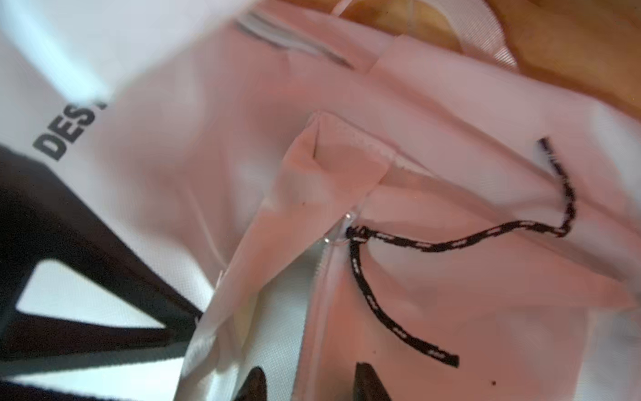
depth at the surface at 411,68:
19.5 cm.
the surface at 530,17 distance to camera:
21.6 cm.
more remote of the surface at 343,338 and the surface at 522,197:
The surface at 522,197.
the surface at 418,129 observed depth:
16.8 cm.
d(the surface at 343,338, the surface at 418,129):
11.0 cm.
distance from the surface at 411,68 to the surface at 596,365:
17.7 cm.
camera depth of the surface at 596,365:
15.3 cm.
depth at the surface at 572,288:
15.0 cm.
